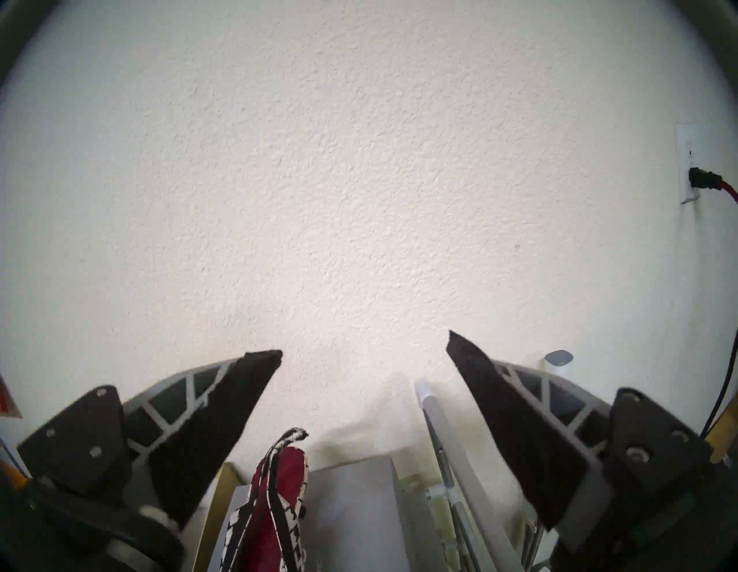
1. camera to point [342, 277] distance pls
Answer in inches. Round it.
About 11 inches from the camera.
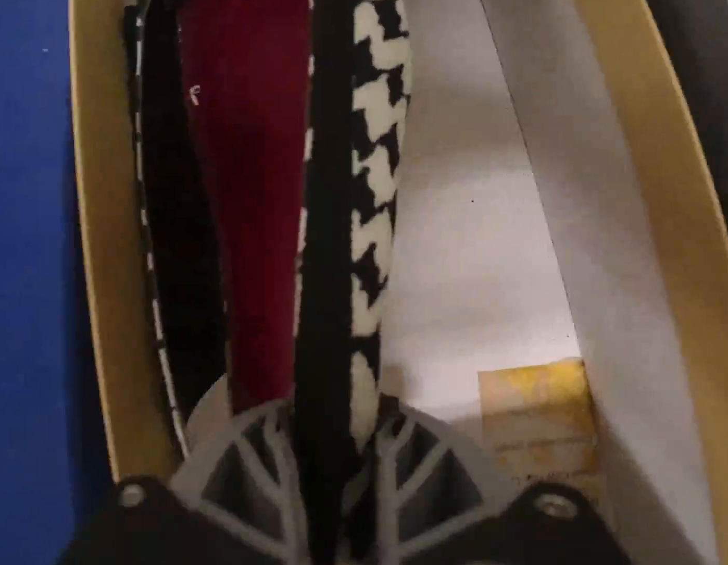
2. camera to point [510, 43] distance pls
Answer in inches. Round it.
About 8 inches from the camera.
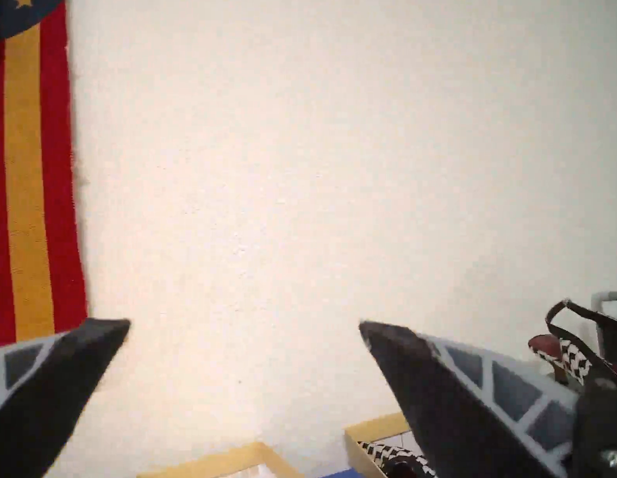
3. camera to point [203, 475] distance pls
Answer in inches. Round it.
About 16 inches from the camera.
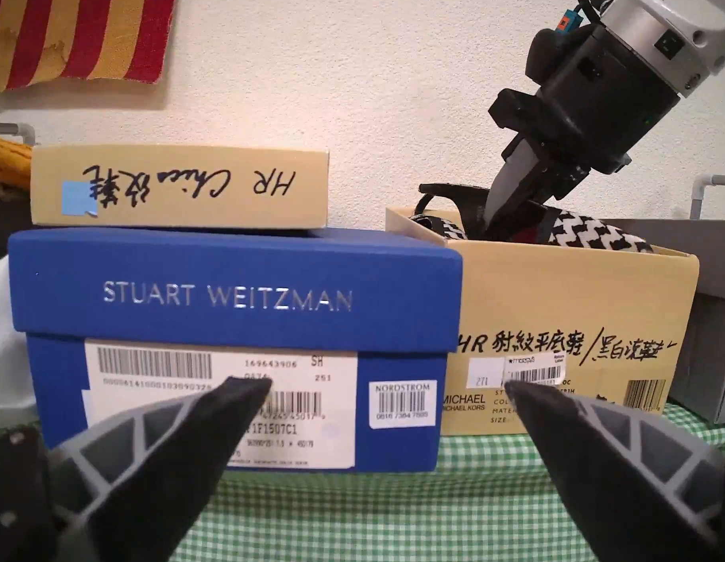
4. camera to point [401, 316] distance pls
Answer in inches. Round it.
About 6 inches from the camera.
